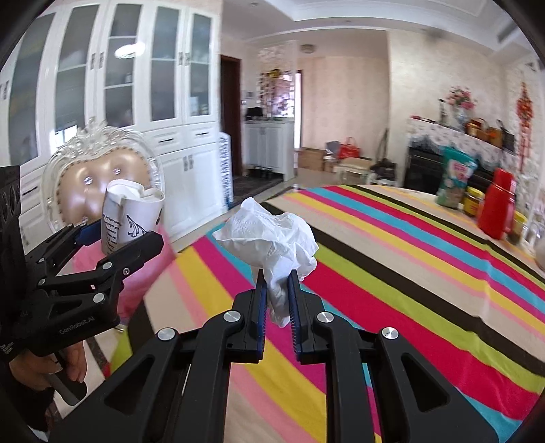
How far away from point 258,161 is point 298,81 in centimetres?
208.5

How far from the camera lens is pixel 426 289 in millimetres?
296

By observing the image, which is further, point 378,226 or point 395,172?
point 395,172

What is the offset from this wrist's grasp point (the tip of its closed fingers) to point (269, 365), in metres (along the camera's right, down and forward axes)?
(-0.007, 0.126, 0.077)

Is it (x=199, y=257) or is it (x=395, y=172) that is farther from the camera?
(x=395, y=172)

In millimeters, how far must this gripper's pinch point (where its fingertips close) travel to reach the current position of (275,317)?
23

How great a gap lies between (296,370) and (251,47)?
163.14 inches

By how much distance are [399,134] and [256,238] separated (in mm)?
2782

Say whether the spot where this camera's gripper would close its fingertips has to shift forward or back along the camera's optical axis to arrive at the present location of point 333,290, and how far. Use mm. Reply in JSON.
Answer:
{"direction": "forward", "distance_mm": 186}

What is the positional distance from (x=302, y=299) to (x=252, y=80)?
3.915 metres

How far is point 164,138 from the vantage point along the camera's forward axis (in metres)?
1.411

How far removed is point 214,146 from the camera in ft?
6.280

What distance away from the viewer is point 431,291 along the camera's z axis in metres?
0.288

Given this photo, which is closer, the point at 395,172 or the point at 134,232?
the point at 134,232

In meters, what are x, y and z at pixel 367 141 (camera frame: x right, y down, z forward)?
(1.757, -1.577, 3.500)

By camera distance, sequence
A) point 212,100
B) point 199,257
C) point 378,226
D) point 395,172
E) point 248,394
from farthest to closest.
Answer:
1. point 395,172
2. point 212,100
3. point 378,226
4. point 199,257
5. point 248,394

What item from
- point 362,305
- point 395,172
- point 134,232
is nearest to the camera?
point 134,232

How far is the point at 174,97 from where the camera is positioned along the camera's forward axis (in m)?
1.346

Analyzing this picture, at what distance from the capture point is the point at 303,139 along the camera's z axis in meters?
4.213

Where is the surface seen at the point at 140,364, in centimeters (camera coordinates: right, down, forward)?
(-4.3, 4.5, 4.6)

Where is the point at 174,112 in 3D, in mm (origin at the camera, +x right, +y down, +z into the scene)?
(-817, -914, 1399)

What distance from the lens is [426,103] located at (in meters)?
1.739

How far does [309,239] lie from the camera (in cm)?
13.2

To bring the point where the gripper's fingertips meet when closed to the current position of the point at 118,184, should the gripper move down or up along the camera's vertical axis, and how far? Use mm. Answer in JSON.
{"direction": "up", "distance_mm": 69}

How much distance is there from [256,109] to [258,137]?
1.735ft

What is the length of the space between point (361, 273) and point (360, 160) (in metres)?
3.003

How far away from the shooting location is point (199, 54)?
4.386 feet
